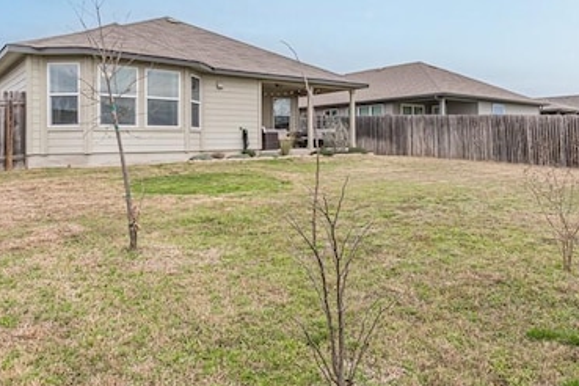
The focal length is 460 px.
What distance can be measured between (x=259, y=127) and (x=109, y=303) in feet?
40.2

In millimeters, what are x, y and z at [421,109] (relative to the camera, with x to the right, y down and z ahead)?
(6830, -4337, 22597)

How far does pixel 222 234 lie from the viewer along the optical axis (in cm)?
545

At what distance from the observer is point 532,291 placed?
3.45 meters

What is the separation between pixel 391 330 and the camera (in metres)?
3.00

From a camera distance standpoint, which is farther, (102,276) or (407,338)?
(102,276)

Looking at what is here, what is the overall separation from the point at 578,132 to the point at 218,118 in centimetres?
1119

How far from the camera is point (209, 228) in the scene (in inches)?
226

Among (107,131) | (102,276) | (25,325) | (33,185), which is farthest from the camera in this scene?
(107,131)

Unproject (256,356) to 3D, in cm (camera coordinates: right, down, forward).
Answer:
(-16, 92, 280)

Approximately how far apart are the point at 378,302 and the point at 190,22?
1640 cm

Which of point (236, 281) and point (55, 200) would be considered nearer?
point (236, 281)

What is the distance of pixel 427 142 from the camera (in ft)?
60.1

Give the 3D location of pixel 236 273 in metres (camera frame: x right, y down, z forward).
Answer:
(-0.42, 0.67, 4.15)

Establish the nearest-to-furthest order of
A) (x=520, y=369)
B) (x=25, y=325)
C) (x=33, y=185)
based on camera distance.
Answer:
(x=520, y=369)
(x=25, y=325)
(x=33, y=185)

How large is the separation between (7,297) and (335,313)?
243cm

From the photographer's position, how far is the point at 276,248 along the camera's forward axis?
4802 mm

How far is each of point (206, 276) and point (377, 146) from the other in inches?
678

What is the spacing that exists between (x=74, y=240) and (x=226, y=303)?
2.53 meters

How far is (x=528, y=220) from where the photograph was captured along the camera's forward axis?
222 inches

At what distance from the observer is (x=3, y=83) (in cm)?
1540

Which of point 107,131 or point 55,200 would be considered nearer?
point 55,200

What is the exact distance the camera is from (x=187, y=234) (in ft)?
18.0
